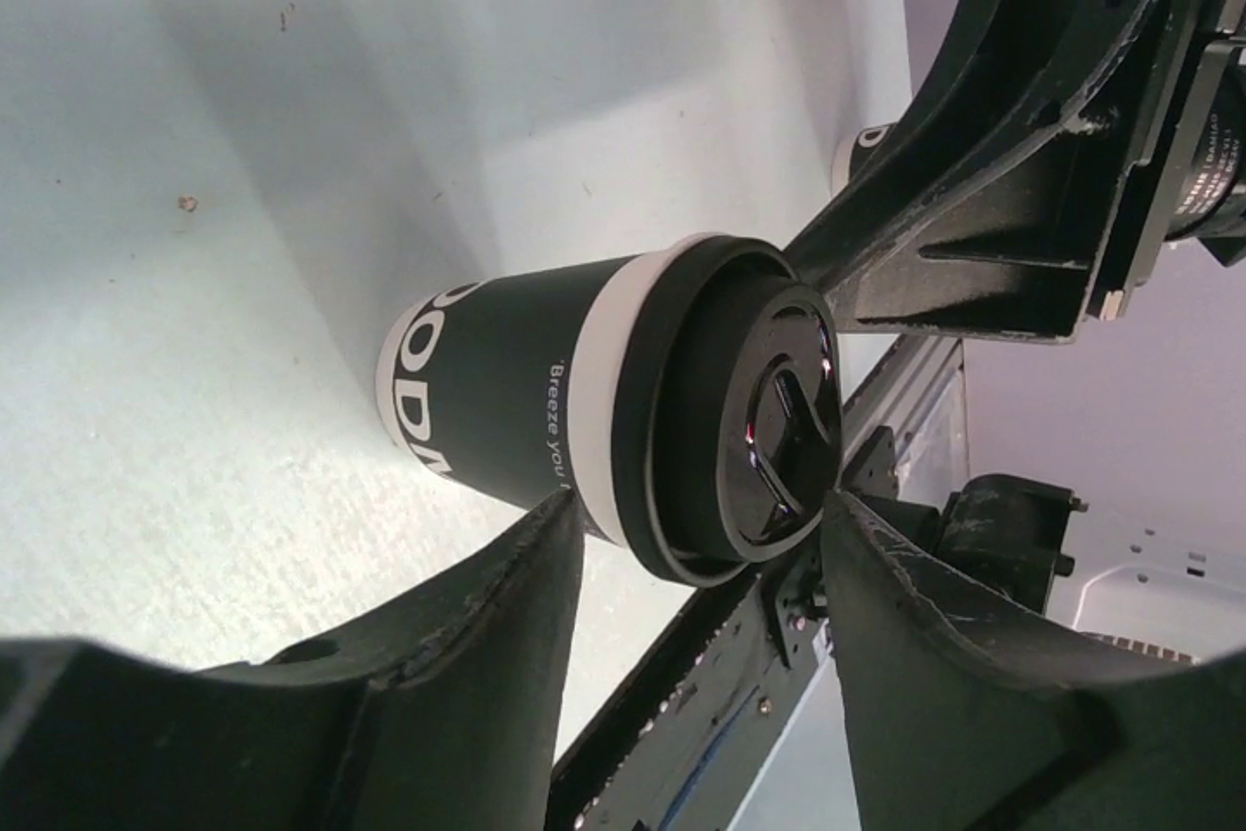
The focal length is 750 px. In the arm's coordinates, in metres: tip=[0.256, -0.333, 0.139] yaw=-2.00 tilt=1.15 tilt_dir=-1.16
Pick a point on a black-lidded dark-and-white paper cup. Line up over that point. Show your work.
Black-lidded dark-and-white paper cup: pixel (620, 380)
Going straight down, the gripper lands at: (627, 494)
Gap right in the picture: about 0.003 m
Gap up in the picture: about 0.025 m
Picture right, in the arm's axes = (cos(yaw), sin(yaw)) = (cos(-2.00), sin(-2.00)) = (-0.416, -0.909)
Picture up, in the arm's axes = (-sin(yaw), cos(yaw)) = (0.909, -0.416)
Move = gap right * picture right + gap up * picture up = 0.003 * (-0.416, -0.909) + 0.025 * (0.909, -0.416) = (0.021, -0.013) m
Target = tip + move = (0.256, -0.333) + (0.021, -0.013) = (0.277, -0.346) m
Distance to move = sqrt(0.021^2 + (-0.013)^2) = 0.025 m
Lined up already (within 0.02 m)? 0.025 >= 0.02, so no
